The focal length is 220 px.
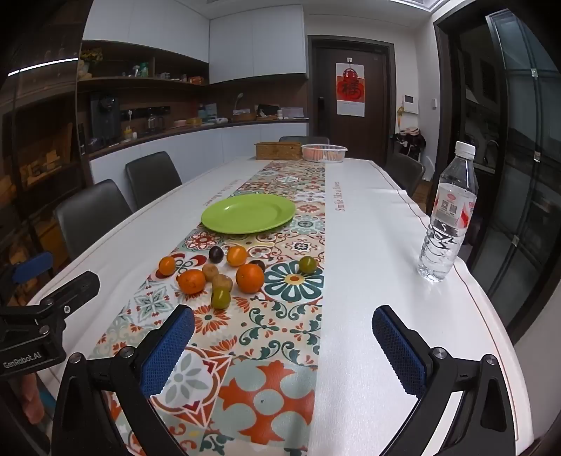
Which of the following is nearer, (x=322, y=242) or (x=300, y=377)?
(x=300, y=377)

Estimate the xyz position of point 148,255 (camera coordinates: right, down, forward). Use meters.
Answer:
(-0.274, 0.029, 0.378)

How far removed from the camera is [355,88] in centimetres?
193.0

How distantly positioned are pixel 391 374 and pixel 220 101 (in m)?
2.74

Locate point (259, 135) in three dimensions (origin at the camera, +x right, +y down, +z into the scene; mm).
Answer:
(-246, -1079, 2003)

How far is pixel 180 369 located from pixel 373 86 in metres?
2.81

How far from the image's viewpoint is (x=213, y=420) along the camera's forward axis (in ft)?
0.47

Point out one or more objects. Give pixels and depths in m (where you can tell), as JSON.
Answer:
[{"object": "empty green plate", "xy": [249, 213], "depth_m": 0.515}, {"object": "water bottle", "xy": [449, 218]}, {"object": "white basket", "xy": [324, 153], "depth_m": 1.060}, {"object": "wicker box", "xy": [279, 150], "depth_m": 1.145}]

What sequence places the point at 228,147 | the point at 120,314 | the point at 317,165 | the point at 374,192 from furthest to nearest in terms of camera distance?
the point at 228,147 > the point at 317,165 > the point at 374,192 > the point at 120,314

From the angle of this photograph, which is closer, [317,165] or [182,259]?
[182,259]

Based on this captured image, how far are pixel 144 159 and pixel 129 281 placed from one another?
1.07m

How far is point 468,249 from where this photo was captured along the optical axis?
4.720ft

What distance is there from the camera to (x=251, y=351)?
215 mm

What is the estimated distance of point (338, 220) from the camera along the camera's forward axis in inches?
19.00

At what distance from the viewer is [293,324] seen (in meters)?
0.25

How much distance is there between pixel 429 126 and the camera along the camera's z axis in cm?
154.7

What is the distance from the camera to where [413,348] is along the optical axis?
66 millimetres

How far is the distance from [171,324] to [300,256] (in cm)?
29.6
